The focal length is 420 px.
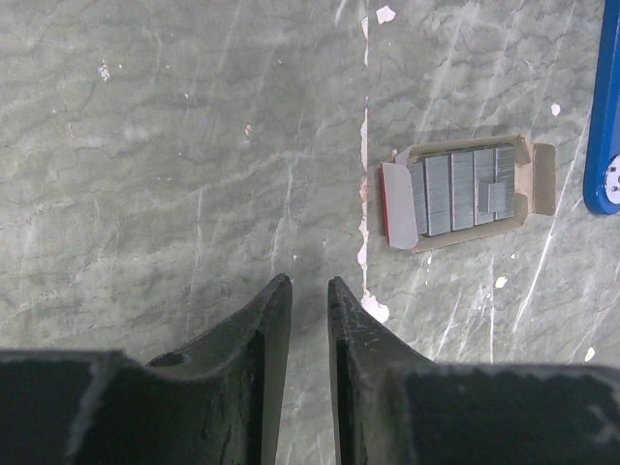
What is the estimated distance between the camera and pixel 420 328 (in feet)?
0.646

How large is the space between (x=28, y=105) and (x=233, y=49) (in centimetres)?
6.4

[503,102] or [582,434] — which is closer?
[582,434]

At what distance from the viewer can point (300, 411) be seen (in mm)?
176

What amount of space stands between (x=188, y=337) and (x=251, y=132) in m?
0.077

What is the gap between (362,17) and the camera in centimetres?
16.0

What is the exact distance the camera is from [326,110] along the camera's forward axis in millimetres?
160

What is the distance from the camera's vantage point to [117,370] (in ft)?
0.114

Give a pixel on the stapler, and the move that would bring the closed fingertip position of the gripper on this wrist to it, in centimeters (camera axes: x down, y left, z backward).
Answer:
(614, 107), offset (-8.7, -16.6, -7.0)

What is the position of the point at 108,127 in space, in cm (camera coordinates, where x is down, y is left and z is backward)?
(-3.2, 6.2, -13.1)

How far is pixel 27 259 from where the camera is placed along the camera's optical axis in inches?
5.01

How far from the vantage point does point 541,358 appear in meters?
0.240

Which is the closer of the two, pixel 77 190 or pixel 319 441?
pixel 77 190

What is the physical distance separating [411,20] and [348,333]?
13.8 cm

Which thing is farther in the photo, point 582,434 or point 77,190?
point 77,190

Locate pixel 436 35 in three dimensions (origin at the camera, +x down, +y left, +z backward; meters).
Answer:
(-0.084, -0.054, -0.176)

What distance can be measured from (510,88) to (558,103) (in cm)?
3.7

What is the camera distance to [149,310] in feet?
0.473
